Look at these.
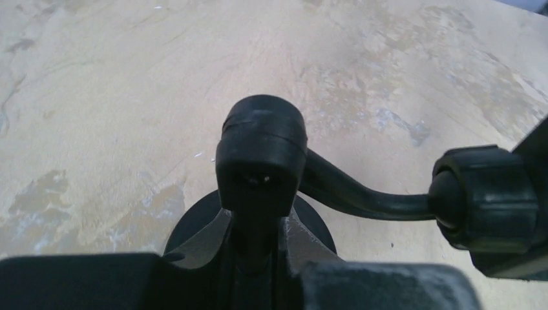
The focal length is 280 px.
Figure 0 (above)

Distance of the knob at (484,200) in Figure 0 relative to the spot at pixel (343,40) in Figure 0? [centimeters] Approx. 30.0 cm.
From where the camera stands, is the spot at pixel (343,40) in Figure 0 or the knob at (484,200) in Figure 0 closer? The knob at (484,200) in Figure 0.
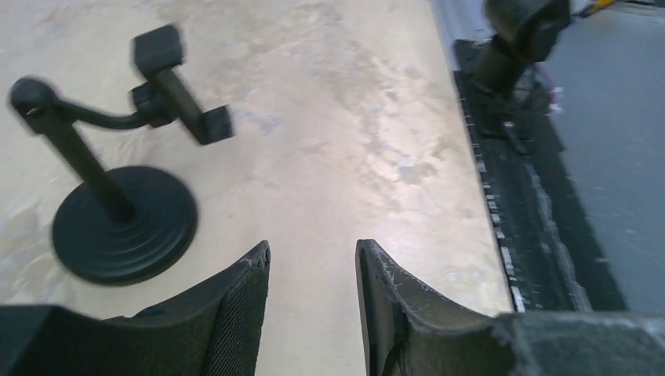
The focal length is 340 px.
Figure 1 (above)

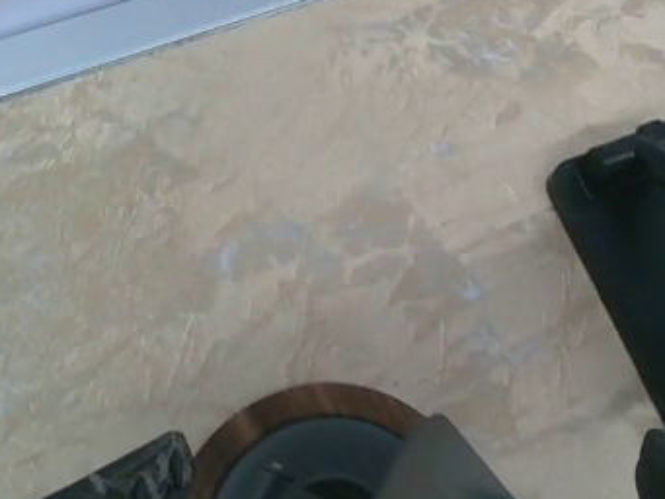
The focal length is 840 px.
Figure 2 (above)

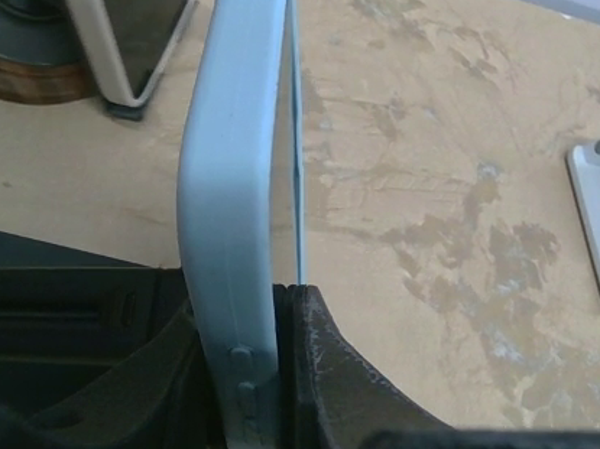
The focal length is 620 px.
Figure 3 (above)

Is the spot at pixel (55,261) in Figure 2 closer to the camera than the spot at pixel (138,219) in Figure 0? Nope.
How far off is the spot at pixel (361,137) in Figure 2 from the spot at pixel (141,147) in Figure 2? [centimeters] Approx. 7.4 cm.
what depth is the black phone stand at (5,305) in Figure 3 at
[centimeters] Approx. 16.4 cm.
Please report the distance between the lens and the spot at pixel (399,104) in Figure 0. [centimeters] Approx. 29.1 cm.
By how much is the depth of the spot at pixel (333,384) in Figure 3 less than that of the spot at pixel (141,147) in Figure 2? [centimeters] 20.5 cm.
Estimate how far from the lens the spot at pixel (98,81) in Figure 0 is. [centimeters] Approx. 24.9 cm.
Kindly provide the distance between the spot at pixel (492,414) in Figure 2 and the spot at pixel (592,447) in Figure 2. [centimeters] Approx. 3.6 cm.
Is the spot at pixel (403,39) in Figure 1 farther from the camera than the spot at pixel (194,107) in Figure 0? Yep.
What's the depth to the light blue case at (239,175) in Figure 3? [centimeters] Approx. 7.9 cm.
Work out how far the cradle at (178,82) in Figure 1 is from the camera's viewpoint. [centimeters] Approx. 18.9 cm.
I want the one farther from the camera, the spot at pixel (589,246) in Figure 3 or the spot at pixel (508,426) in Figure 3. The spot at pixel (589,246) in Figure 3.
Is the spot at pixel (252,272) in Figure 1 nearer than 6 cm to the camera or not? Nope.
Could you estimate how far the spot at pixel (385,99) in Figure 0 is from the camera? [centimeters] Approx. 29.3 cm.
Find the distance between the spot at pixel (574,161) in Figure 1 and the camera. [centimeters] Approx. 41.7 cm.
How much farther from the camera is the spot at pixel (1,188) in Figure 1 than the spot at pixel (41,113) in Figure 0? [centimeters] 7.5 cm.
